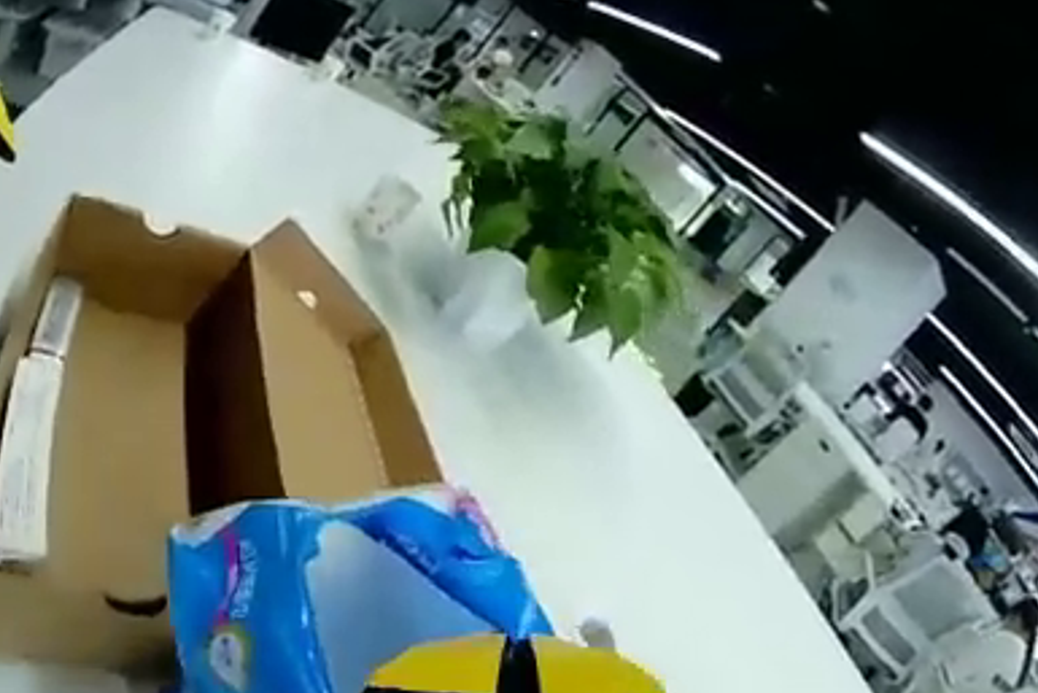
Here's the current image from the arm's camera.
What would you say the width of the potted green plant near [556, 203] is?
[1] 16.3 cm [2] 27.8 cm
[1]
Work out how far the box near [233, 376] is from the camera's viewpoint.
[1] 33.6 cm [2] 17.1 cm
[1]
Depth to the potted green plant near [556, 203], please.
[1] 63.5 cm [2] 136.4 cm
[1]
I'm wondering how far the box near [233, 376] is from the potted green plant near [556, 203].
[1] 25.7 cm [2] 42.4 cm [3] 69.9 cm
[2]
